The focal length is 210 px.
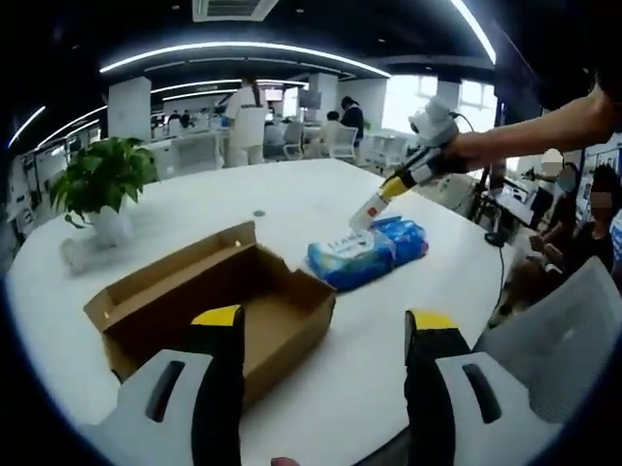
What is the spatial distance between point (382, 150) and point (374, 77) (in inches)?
148.06

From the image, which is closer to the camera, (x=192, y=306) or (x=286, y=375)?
(x=286, y=375)

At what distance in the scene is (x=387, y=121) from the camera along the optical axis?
16.978 feet

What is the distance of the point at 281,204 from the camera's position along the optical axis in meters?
0.650

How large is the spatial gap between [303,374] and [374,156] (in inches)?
146.58

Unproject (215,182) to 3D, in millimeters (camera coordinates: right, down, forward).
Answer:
(-459, -189, 814)

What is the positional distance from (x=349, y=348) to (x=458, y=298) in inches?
10.10

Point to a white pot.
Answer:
[113,226]

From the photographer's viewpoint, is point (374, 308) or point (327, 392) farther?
point (374, 308)

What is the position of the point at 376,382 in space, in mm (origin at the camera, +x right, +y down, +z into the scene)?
(76, 209, 208)

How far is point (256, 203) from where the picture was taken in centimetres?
64.7

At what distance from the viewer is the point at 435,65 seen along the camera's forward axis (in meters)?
3.337

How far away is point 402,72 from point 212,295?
21.270ft

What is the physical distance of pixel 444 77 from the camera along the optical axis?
3.470 m

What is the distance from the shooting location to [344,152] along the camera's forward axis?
3216mm

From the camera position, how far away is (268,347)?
245 mm

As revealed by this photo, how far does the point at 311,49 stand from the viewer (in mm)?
3549

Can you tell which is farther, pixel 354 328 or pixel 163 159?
pixel 163 159
